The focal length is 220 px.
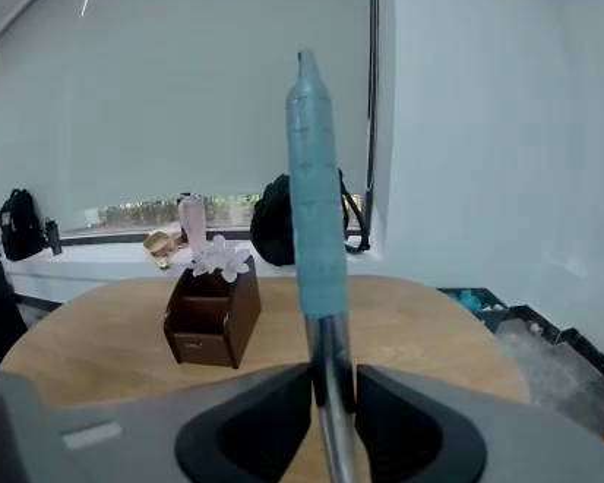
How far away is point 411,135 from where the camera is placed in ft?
2.207

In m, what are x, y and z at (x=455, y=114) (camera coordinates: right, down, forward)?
(0.535, -0.474, 0.629)

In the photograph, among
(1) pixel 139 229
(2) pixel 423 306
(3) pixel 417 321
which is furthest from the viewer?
(1) pixel 139 229

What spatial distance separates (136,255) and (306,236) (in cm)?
121.9

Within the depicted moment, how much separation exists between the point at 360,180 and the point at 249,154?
508 millimetres

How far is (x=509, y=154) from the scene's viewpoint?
2.082 feet

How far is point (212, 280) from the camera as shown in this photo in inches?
13.19

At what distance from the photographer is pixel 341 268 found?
90 millimetres

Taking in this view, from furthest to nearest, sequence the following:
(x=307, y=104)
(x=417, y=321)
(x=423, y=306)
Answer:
1. (x=423, y=306)
2. (x=417, y=321)
3. (x=307, y=104)

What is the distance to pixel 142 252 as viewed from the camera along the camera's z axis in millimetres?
1024

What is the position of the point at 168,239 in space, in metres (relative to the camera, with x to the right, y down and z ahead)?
(-0.630, -0.017, 0.990)

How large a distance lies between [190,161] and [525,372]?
177.2cm

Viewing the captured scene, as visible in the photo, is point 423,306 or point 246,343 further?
point 423,306

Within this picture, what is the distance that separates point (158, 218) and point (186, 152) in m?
0.506

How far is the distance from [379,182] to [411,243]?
0.934ft

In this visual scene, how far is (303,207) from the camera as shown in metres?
0.089

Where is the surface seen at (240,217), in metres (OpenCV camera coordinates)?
(-0.334, -0.132, 1.199)

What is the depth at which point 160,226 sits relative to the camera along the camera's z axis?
49.07 inches

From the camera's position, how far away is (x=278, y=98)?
87.1 centimetres

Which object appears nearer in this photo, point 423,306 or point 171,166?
point 423,306

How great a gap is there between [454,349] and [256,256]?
75.6cm

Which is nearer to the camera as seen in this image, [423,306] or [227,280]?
[227,280]

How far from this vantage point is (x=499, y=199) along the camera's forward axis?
691 millimetres
